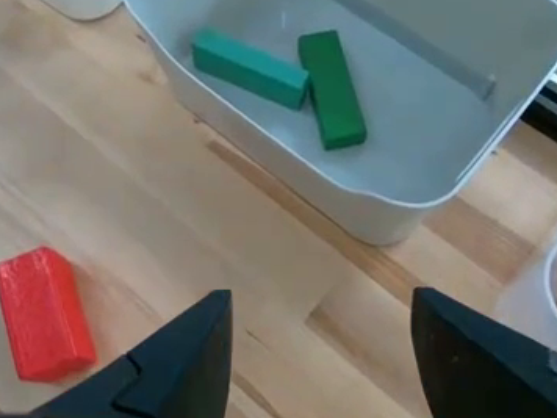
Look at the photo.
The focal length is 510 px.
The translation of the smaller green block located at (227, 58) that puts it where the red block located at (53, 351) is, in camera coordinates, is 7.6 cm to the left, 15.9 cm down and 6.3 cm back.
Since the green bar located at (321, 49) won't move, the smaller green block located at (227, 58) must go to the right in the image to meet it.
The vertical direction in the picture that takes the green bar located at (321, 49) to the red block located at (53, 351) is down.
